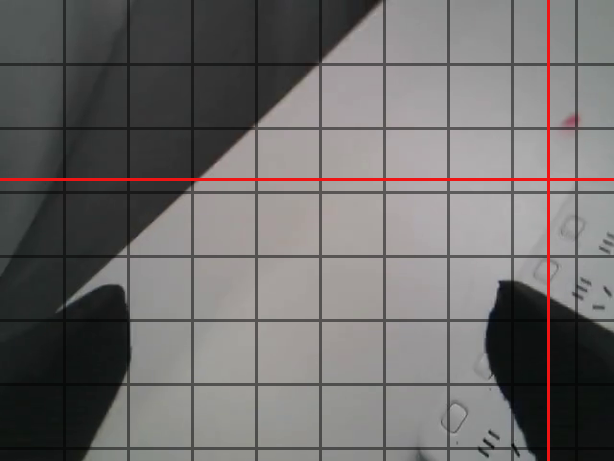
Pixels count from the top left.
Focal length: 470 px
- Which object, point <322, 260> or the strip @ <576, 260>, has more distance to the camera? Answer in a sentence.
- Point <322, 260> is deeper.
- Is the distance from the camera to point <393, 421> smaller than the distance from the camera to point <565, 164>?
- yes
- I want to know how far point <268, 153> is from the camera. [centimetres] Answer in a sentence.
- It's about 54.3 centimetres away.
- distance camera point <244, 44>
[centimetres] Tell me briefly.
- Roughly 87.9 centimetres.
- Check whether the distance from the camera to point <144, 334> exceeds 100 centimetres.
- no
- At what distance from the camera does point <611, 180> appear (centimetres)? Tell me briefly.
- 41.1 centimetres.
